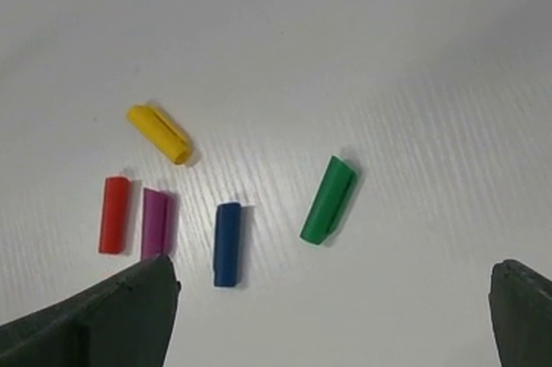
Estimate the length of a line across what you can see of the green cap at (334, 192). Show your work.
True size ≈ 4.1 cm
Endpoints: (313, 244), (346, 163)
Size in pixels = sqrt((346 - 313)^2 + (244 - 163)^2) = 87 px
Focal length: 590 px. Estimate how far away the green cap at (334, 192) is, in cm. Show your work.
Distance = focal length * true size / size in pixels = 590 * 4.1 / 87 = 27.8 cm
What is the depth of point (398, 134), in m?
0.274
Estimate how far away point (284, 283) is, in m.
0.284
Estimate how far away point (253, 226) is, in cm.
29.3
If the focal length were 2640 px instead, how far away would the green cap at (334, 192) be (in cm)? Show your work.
Distance = focal length * true size / size in pixels = 2640 * 4.1 / 87 = 124.4 cm
